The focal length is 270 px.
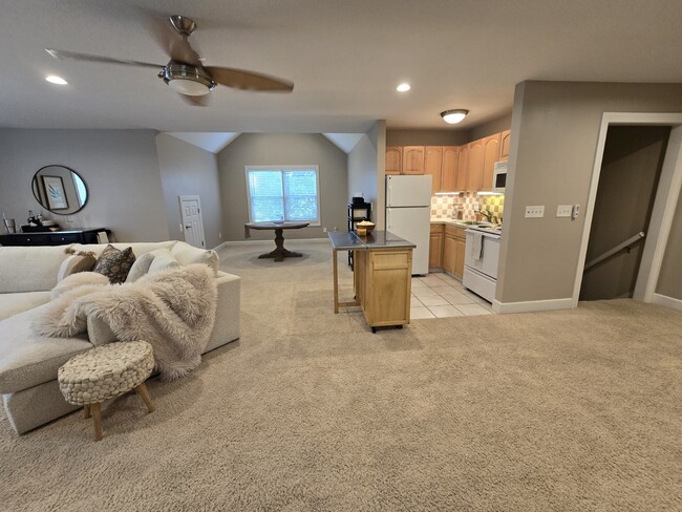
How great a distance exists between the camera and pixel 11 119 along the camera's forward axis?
3.74 m

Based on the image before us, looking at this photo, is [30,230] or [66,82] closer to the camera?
[66,82]

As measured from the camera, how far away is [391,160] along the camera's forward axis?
455 cm

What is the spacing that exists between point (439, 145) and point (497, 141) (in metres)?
1.38

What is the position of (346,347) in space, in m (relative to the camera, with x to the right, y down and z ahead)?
(0.05, 0.82, 2.43)

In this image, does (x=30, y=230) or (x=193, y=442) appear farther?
(x=30, y=230)

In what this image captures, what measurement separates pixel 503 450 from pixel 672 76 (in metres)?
3.66

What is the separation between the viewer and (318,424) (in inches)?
63.7

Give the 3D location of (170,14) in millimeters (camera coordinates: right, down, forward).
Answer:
(-1005, -1426, 1599)

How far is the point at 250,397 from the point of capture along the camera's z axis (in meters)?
1.86

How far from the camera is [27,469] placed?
138 cm

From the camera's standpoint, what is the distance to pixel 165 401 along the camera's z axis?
1822 millimetres

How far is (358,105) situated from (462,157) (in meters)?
2.16

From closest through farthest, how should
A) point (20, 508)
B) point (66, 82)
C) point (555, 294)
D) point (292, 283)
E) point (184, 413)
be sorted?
1. point (20, 508)
2. point (184, 413)
3. point (66, 82)
4. point (555, 294)
5. point (292, 283)

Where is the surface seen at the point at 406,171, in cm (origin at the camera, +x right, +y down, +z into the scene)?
(111, -143, 458)

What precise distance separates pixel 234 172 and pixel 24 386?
6.62 metres

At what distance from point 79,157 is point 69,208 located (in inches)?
33.7

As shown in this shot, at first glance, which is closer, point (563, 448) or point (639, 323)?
point (563, 448)

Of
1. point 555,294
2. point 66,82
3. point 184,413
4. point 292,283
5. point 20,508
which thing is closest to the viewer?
point 20,508

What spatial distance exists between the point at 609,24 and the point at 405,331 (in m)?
2.66

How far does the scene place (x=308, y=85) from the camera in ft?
8.98

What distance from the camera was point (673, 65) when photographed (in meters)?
2.31

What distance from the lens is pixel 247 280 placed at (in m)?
4.50
